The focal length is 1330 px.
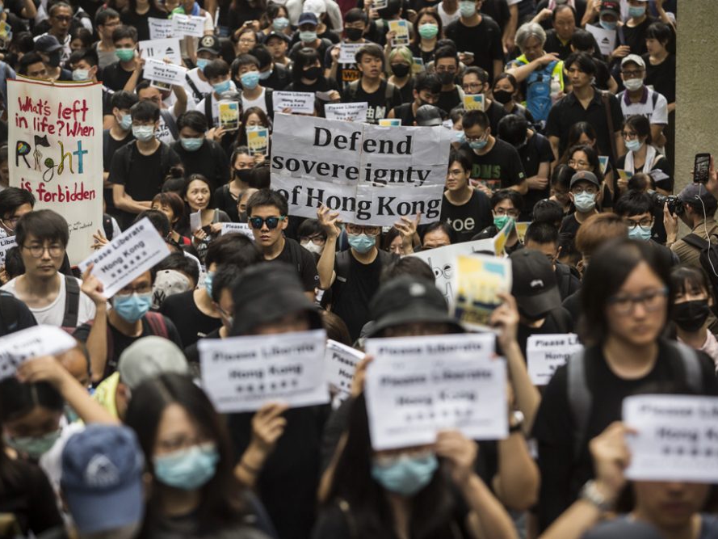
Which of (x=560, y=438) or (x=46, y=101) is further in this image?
(x=46, y=101)

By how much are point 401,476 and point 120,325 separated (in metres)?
3.27

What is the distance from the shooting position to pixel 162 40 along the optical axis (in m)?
16.3

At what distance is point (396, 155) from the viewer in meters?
10.2

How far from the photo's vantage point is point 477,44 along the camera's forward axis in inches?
655

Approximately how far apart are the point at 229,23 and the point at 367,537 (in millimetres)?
15811

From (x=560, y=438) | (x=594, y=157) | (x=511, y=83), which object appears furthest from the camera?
(x=511, y=83)

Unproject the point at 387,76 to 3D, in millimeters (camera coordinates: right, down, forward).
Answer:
(343, -2342, 16123)

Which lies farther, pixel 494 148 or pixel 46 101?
pixel 494 148

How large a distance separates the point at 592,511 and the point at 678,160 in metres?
8.50

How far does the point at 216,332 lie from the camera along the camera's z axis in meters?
6.60

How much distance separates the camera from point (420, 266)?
6213 millimetres

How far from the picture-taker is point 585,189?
10.8m

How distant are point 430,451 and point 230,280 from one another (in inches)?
110

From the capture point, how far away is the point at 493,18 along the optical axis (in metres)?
17.8

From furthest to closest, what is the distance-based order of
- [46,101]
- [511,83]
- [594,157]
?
1. [511,83]
2. [594,157]
3. [46,101]

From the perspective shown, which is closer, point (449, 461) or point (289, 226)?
point (449, 461)

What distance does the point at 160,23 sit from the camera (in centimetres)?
1721

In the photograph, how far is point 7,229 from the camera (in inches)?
370

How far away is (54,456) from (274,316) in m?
0.97

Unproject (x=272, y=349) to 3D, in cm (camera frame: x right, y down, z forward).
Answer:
(-29, 27, 444)

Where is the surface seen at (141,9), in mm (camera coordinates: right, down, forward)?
(-2971, -3556, 18193)

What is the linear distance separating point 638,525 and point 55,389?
6.94 ft
